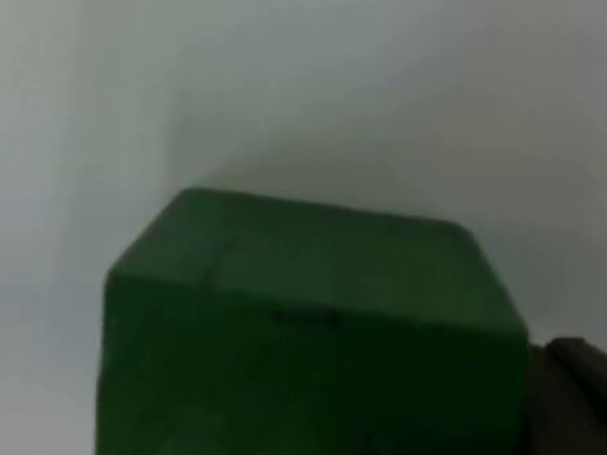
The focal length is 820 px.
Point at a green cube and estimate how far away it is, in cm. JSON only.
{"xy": [289, 339], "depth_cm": 10.0}
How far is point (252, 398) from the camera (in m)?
0.102
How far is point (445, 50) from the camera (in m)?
0.144
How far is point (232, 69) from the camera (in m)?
0.151
